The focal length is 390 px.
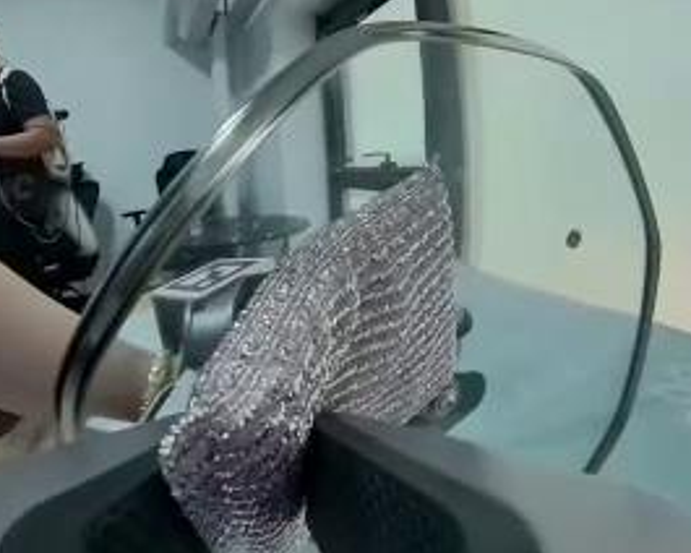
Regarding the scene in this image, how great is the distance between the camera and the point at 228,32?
2272 mm

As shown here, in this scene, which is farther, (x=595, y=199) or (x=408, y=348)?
(x=595, y=199)

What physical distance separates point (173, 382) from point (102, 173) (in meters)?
2.964

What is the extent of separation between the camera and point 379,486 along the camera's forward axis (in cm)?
7.9

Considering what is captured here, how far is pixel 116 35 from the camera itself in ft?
7.349

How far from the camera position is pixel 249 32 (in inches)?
88.77

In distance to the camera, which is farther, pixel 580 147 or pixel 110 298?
pixel 580 147

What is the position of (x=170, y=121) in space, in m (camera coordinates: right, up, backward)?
(-1.285, 1.149, -2.592)

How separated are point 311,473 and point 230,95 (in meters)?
2.747

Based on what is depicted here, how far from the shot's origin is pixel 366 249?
0.113 m

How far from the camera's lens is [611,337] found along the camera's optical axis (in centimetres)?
53.5

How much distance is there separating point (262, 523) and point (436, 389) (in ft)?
0.262

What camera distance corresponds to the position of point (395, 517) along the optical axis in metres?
0.076

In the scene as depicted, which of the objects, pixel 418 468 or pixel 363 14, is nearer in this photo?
pixel 418 468

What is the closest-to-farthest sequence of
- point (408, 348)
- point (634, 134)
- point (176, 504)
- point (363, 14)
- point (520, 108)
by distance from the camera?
point (176, 504), point (408, 348), point (634, 134), point (520, 108), point (363, 14)

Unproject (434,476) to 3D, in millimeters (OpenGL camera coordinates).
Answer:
(18, -38, -74)

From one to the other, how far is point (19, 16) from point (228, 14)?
1639mm

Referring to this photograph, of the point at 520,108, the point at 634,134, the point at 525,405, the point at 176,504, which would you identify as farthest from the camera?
the point at 520,108

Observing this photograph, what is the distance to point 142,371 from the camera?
0.189m

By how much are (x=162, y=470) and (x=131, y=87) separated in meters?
3.120

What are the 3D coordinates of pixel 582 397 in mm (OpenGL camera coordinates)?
(262, -136, -415)

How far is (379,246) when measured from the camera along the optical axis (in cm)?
11.6

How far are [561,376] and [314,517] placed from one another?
1.472 ft
